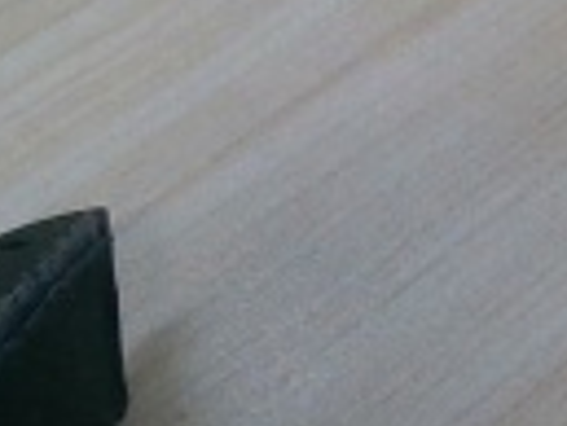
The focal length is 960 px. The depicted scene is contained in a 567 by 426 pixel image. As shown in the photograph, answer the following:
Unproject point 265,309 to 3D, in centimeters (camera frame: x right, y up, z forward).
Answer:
(-0.2, -1.2, 11.7)

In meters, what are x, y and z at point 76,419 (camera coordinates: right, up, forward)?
(-0.018, -0.019, 0.089)

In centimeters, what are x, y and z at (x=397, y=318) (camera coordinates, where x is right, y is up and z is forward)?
(1.4, -1.3, 11.4)

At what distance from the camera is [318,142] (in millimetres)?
127

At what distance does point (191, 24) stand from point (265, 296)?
0.04m

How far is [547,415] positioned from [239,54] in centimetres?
6.5

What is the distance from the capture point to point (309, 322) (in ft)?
0.38

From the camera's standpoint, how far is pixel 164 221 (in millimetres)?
124

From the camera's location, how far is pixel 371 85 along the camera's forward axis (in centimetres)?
13.1

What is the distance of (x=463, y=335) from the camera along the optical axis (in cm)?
11.2

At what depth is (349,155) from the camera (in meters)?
0.13

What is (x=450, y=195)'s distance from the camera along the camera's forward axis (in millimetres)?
121

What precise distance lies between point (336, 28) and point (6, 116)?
4.7 centimetres

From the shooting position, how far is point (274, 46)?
0.14 m

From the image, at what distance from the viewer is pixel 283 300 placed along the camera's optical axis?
4.63 inches

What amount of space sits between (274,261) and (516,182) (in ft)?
0.11

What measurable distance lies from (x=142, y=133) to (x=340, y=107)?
0.03 meters
